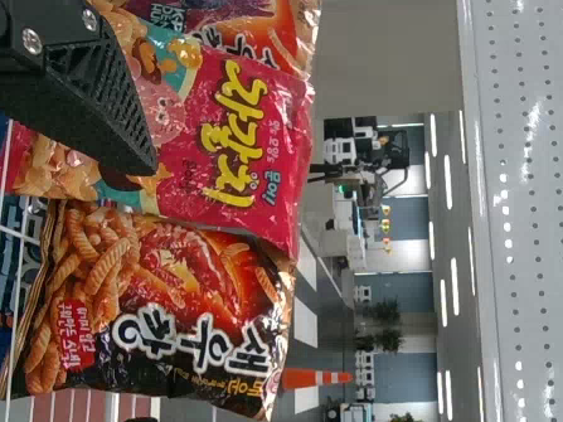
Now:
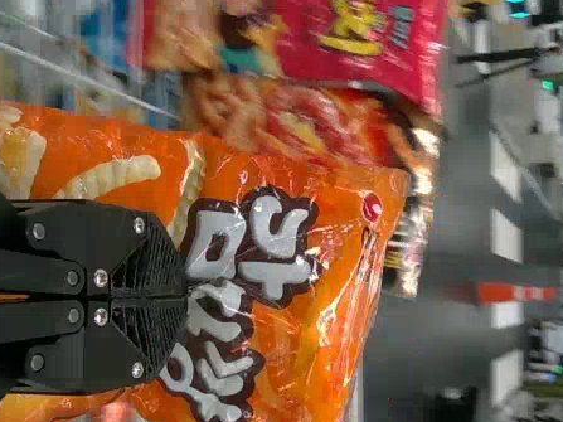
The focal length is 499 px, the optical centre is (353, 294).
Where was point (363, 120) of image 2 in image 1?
[233, 261]
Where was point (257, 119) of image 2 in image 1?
[131, 254]
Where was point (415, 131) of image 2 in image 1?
[279, 273]
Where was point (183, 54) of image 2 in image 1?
[56, 186]
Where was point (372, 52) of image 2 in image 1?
[244, 204]
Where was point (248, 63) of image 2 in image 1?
[127, 202]
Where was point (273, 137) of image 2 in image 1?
[148, 273]
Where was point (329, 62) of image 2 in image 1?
[207, 210]
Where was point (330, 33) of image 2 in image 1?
[209, 185]
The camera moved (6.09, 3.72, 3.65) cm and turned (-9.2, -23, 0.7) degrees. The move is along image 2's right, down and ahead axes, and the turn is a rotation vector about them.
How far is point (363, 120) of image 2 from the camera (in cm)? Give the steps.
Same point in image 1: (233, 261)
Lens distortion: small
Without the rotation = (233, 261) rotated by (9.2, 23, -0.7) degrees = (435, 179)
Parallax in x = 435 - 363 = 72 px
Pixels from centre = 435 - 353 = 82 px
Depth = (focal length * move right - pixels from centre * move ahead) / parallax = (499 * 6.09 - 82 * 3.65) / 72 = (3038.91 - 299.3) / 72 = 2739.61 / 72 = 38.1 cm
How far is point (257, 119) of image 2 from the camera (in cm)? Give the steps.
Same point in image 1: (131, 254)
Lens distortion: small
Without the rotation = (131, 254) rotated by (9.2, 23, -0.7) degrees = (341, 179)
Parallax in x = 341 - 257 = 84 px
Pixels from centre = 341 - 353 = -12 px
Depth = (focal length * move right - pixels from centre * move ahead) / parallax = (499 * 6.09 - (-12) * 3.65) / 84 = (3038.91 - (-43.8)) / 84 = 3082.71 / 84 = 36.7 cm
